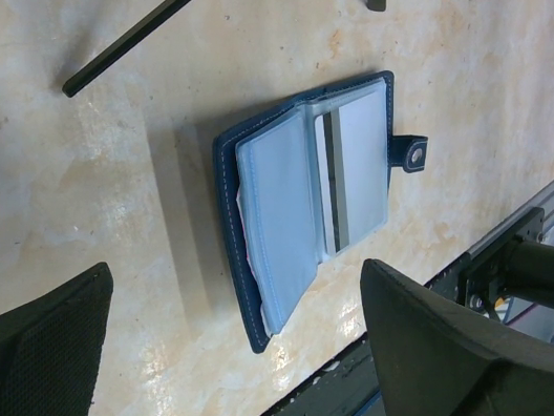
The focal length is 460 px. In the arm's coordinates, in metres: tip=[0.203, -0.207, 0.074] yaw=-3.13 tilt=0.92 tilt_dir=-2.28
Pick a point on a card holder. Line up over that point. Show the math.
Card holder: at (304, 160)
Where the gripper would land: (145, 232)
Gap right in the picture ≈ 0.083 m
Gap up in the picture ≈ 0.026 m
Picture right, in the arm's axes = (cos(yaw), sin(yaw)) = (cos(-3.13), sin(-3.13)) = (-1.000, -0.012)
Picture up, in the arm's axes = (-sin(yaw), cos(yaw)) = (0.012, -1.000)
Move = gap right · picture right + gap up · picture up = 0.083 · (-1.000, -0.012) + 0.026 · (0.012, -1.000) = (-0.083, -0.027) m
Target = tip + move = (0.203, -0.207) + (-0.083, -0.027) = (0.120, -0.234) m
Distance to move = √((-0.083)² + (-0.027)²) = 0.087 m
Lined up before the move (within 0.02 m)? 0.087 ≥ 0.02, so no
